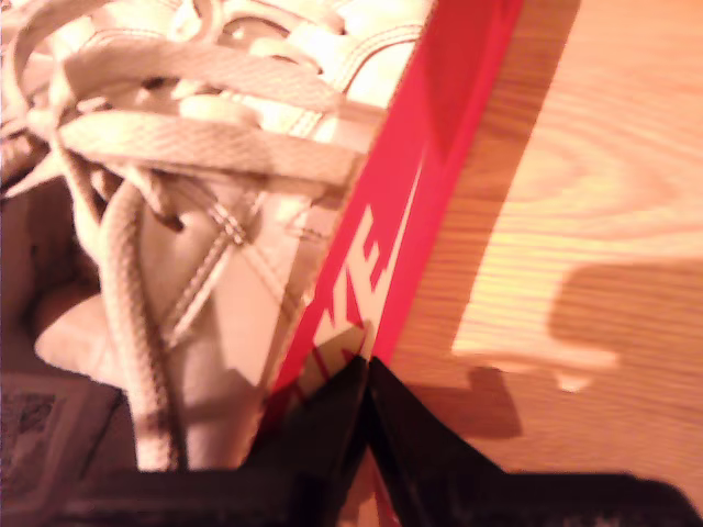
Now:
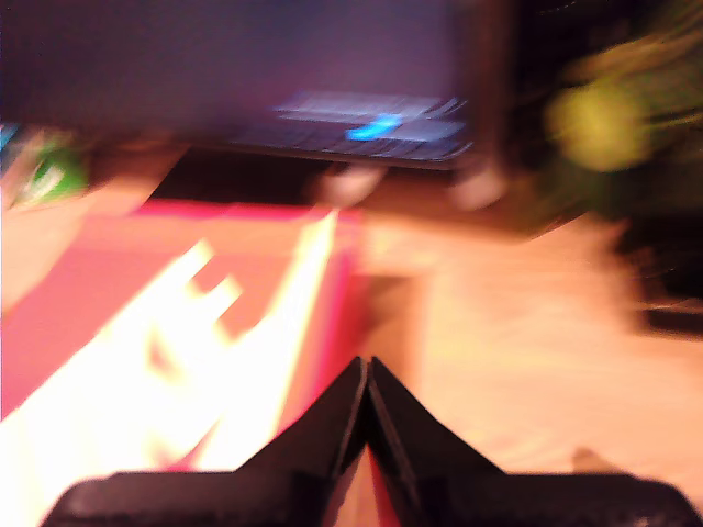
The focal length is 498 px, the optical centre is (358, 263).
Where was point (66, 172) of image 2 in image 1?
out of view
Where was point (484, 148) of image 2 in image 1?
out of view
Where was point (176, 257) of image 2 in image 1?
out of view
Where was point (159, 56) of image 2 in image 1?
out of view
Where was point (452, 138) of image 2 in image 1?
out of view
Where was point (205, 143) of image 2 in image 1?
out of view
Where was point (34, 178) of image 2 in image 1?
out of view
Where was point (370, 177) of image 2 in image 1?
out of view
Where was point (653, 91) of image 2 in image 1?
out of view
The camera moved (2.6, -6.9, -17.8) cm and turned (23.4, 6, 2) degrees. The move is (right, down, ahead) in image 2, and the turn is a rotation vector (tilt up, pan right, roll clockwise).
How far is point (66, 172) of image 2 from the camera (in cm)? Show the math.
Match in image 1: out of view, so can't triangulate
Estimated depth ~ 60.9 cm
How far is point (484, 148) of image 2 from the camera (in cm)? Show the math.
Match in image 1: out of view, so can't triangulate
Estimated depth ~ 33.0 cm
